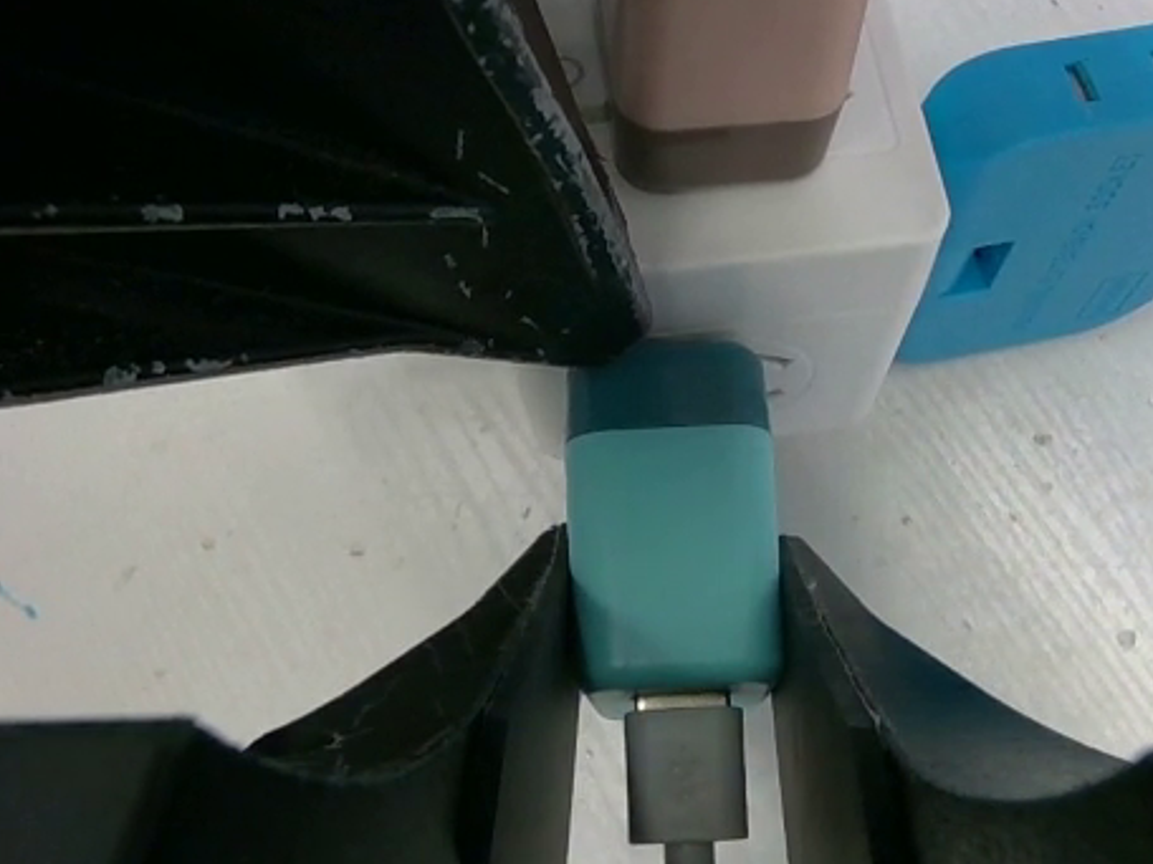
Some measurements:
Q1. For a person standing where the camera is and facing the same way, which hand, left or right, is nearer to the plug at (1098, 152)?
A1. right

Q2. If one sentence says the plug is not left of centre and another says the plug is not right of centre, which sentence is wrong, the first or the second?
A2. the second

